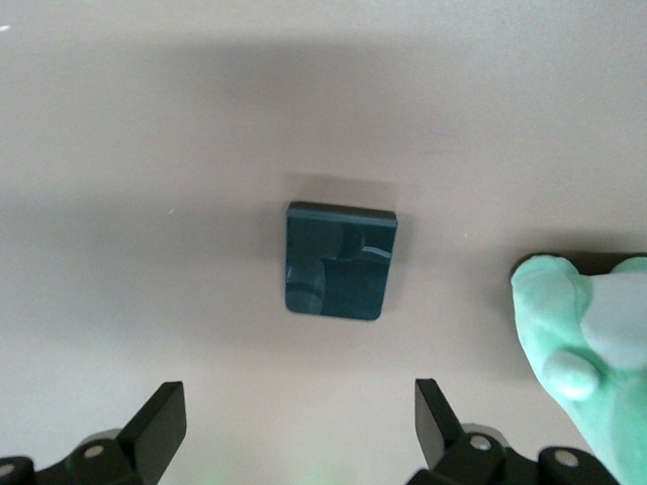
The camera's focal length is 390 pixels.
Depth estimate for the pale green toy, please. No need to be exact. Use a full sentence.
The pale green toy has a depth from the camera of 21 centimeters.
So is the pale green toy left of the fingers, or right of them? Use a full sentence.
To grasp the pale green toy, the jaws have to slide right.
